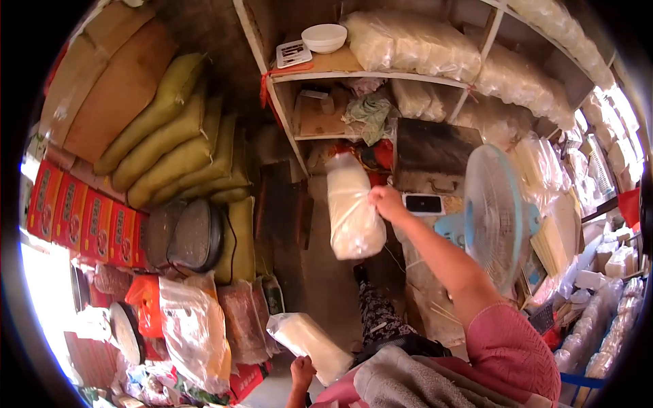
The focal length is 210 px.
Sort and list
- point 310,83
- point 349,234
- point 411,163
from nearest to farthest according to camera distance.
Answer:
point 349,234, point 411,163, point 310,83

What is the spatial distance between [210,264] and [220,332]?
29.2 cm

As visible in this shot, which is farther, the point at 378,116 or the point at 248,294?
the point at 378,116

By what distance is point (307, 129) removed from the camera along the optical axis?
970 mm

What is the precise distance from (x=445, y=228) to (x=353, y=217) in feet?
1.664

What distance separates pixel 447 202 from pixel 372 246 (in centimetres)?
53.5

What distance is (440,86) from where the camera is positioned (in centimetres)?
82.7

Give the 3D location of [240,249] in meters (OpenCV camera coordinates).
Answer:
(-0.475, 0.203, 0.922)

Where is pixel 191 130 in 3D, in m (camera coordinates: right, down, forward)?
(-0.538, -0.283, 0.590)

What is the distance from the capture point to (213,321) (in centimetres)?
59.5

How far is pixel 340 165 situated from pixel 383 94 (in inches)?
24.51

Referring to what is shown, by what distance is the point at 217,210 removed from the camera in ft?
2.768

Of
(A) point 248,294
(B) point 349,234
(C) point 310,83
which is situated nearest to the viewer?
(B) point 349,234

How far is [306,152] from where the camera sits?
1.391 meters

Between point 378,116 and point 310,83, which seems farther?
point 310,83

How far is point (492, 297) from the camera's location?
0.223m

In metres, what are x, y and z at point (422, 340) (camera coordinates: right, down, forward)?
(0.202, 0.319, 0.402)

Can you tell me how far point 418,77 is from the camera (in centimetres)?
59.5

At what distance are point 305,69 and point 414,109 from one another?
556mm

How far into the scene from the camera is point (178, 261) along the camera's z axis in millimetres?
729

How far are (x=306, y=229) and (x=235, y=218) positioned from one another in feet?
1.469

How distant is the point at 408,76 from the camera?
1.994 ft
